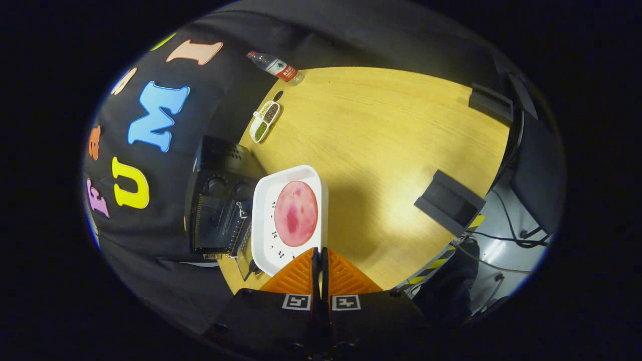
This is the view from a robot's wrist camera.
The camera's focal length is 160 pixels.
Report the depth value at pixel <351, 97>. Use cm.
29.1 centimetres from the camera.
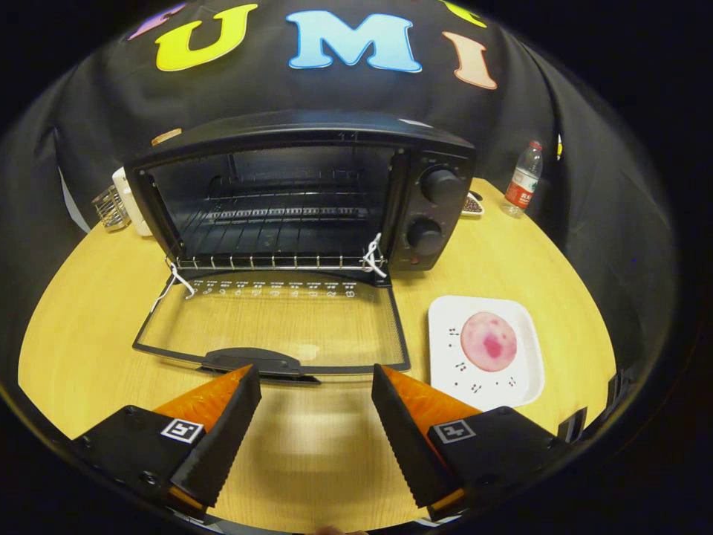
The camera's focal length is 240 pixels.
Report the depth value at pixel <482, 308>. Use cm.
27.1 centimetres from the camera.
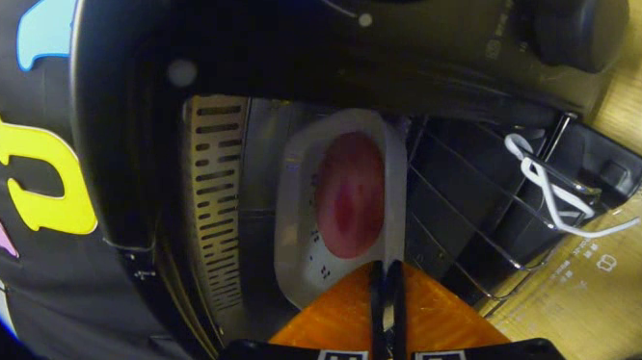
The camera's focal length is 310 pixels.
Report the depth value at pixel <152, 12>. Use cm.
4.4 centimetres from the camera.
